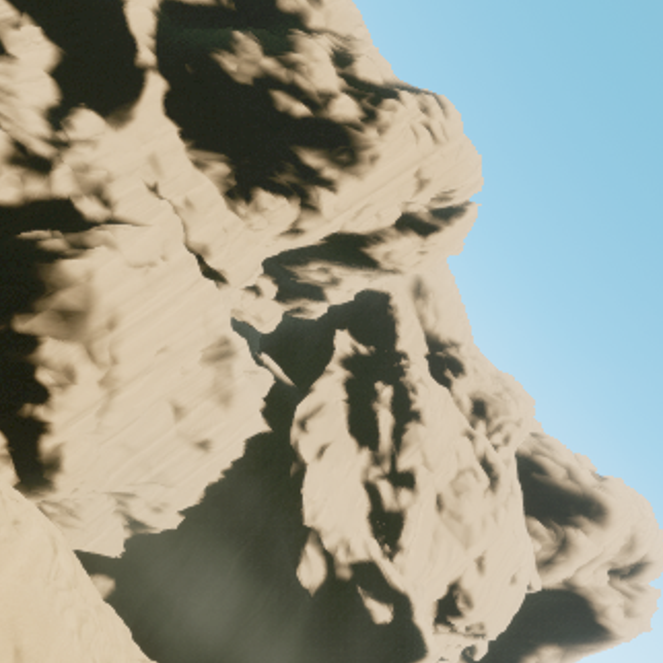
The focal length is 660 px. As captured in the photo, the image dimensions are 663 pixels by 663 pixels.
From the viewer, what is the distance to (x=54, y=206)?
103ft

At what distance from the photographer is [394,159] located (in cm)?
3903

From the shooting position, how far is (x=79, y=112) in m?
33.5

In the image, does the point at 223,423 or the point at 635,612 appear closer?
the point at 223,423

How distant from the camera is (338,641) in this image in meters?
39.9

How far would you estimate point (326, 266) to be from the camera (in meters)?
48.5

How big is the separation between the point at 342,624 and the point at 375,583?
11.1ft

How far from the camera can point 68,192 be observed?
31.3 meters

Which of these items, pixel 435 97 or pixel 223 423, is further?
pixel 435 97

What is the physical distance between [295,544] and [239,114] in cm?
2610

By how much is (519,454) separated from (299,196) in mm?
46437

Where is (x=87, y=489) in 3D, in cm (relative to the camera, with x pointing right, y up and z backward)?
(-1279, -835, -3508)

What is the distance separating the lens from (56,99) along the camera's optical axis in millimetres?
33749

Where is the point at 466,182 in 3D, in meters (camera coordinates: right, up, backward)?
(9.22, 10.06, -44.59)

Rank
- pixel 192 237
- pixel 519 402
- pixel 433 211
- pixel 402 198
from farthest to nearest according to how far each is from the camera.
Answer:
pixel 519 402 > pixel 433 211 > pixel 402 198 > pixel 192 237

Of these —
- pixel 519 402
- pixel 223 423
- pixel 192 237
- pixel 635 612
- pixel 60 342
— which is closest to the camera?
pixel 60 342

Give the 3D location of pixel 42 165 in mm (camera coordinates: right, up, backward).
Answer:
(-13233, 7583, -31183)

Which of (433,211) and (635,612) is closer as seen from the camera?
(433,211)

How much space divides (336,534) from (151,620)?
39.5 ft

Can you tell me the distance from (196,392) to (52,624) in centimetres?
2981

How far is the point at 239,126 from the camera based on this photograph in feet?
124

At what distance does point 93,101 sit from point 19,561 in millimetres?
31254

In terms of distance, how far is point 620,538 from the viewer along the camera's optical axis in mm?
72687
